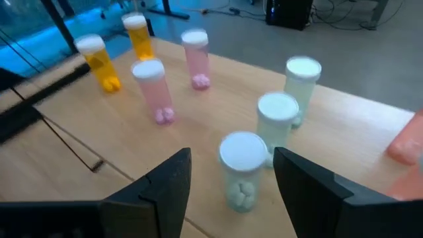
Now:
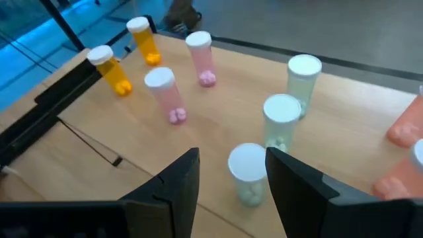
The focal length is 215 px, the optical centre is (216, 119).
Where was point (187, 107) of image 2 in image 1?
[176, 109]
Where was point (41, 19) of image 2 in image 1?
[44, 26]
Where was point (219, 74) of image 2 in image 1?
[213, 80]
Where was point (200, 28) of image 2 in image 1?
hidden
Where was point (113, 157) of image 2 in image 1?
[92, 161]
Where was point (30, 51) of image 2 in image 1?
[30, 55]
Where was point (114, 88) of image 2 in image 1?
[101, 83]
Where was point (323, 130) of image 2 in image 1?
[319, 141]
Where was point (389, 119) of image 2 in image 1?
[389, 134]
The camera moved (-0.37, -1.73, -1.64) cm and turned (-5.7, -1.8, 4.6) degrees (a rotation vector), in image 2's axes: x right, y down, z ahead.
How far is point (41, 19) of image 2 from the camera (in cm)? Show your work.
In image 1: (44, 26)
Lens distortion: small
With the camera's turn undone = (44, 26) rotated by (5.7, 1.8, -4.6) degrees = (39, 17)
Shift in x = 39 - 41 = -2 px, too small to triangulate
Estimated depth ≈ 279.9 cm
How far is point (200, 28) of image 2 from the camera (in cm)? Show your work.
In image 1: hidden, so can't triangulate
Estimated depth ≈ 218.2 cm
